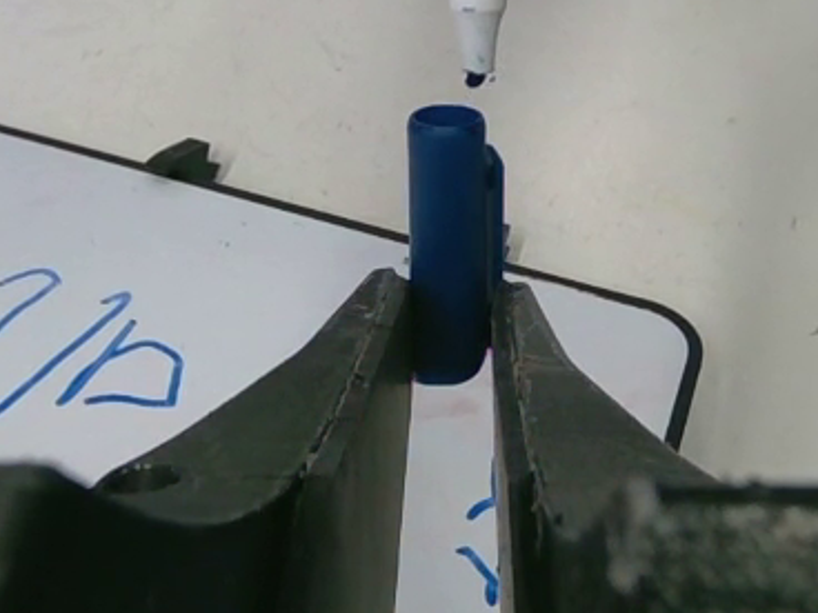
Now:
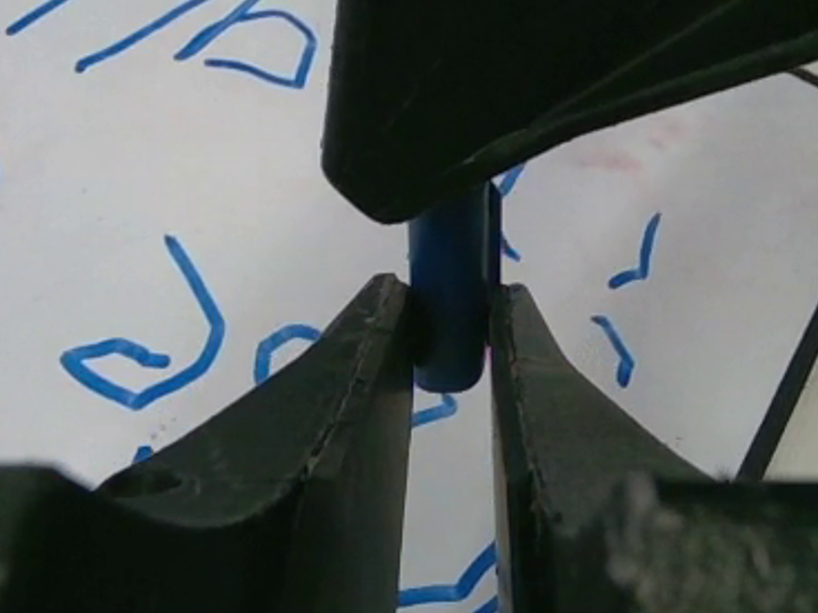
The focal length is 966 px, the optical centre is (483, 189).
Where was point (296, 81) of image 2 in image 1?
[169, 400]
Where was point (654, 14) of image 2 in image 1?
moved
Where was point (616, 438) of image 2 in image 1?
on the gripper
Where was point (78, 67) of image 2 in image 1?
out of view
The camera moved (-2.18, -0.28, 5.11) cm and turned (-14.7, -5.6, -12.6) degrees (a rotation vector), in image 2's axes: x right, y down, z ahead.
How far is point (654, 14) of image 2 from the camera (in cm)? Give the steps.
Match in image 1: it moved, so can't triangulate
Estimated depth: about 9.7 cm
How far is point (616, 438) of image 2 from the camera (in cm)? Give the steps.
Match in image 1: it moves with the camera, so can't triangulate
Estimated depth: about 8.5 cm
